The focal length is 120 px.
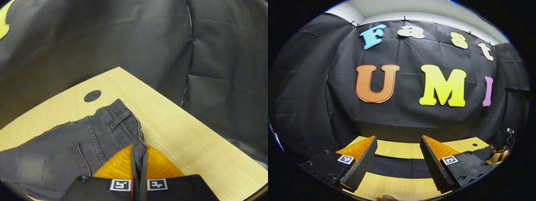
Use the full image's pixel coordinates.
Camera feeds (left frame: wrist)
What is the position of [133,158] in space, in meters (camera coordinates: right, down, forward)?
(-0.001, 0.066, 0.107)

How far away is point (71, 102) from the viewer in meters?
0.297

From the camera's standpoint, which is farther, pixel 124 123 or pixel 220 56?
pixel 220 56

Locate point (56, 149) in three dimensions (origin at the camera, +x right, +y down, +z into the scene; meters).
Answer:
(-0.145, 0.103, 0.168)

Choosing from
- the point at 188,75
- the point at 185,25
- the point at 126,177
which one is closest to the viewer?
the point at 126,177

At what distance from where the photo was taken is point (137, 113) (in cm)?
20.9

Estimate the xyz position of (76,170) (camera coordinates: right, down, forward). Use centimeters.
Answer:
(-8.6, 11.7, 13.2)

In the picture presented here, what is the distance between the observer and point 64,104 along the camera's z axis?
298 millimetres

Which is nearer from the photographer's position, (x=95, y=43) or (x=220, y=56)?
(x=95, y=43)

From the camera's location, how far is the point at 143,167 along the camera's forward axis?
0.091 metres

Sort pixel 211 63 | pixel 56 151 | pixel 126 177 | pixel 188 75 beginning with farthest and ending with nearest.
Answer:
1. pixel 188 75
2. pixel 211 63
3. pixel 56 151
4. pixel 126 177

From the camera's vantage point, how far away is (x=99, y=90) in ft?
1.022

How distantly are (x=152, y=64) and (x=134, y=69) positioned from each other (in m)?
0.083

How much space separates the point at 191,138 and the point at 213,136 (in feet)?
0.110

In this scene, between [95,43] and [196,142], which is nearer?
[196,142]

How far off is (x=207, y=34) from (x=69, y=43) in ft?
1.948

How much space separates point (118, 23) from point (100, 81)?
227 mm

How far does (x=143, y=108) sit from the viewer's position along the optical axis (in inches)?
8.47

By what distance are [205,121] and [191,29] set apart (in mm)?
680

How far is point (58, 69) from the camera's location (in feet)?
0.979

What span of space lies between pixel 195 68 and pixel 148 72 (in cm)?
30.3

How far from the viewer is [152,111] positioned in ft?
0.673

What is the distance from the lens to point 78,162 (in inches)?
5.63
